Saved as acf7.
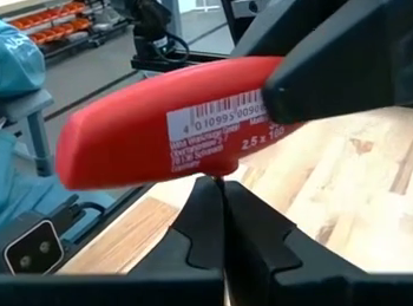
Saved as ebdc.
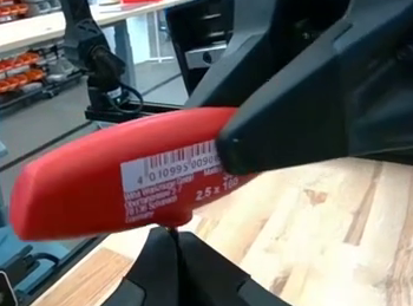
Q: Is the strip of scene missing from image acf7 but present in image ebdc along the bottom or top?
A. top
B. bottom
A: A. top
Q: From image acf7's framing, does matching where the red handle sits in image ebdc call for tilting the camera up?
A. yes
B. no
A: A. yes
